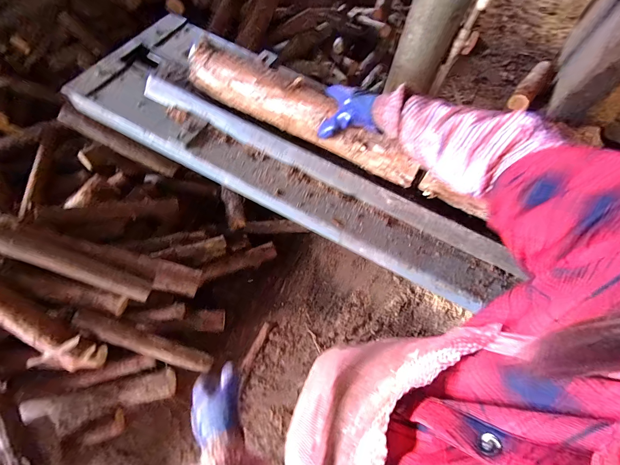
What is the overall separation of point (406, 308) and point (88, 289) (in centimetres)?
132.2

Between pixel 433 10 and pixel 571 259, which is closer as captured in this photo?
pixel 571 259

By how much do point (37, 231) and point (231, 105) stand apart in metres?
0.87

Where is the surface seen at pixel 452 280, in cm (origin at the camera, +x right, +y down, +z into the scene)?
(25.1, 8.6, 54.4)

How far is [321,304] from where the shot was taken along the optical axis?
4.661 feet

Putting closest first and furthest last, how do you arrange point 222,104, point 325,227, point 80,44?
point 325,227
point 222,104
point 80,44

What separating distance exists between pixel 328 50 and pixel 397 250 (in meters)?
1.95

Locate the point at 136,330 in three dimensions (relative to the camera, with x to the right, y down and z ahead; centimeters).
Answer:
(-65.8, 37.3, 116.8)

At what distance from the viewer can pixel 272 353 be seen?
131.7 centimetres

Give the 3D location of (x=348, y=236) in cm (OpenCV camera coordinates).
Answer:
(7.1, 0.7, 57.1)

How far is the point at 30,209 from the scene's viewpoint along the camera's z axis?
1.29m

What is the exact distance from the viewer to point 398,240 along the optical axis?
1.873ft

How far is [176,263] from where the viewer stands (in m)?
1.26

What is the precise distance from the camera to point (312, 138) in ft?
2.02

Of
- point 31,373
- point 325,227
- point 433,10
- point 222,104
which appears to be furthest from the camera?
point 31,373

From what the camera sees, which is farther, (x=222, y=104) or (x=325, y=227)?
(x=222, y=104)

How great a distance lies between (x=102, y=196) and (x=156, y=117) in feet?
2.88

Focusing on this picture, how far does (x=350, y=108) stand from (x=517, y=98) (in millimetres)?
2194

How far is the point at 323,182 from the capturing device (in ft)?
2.01

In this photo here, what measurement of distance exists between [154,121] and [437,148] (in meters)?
0.56

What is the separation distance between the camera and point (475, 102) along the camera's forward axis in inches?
90.83

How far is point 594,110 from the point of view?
1.92 m

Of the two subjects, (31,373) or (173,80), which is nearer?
(173,80)
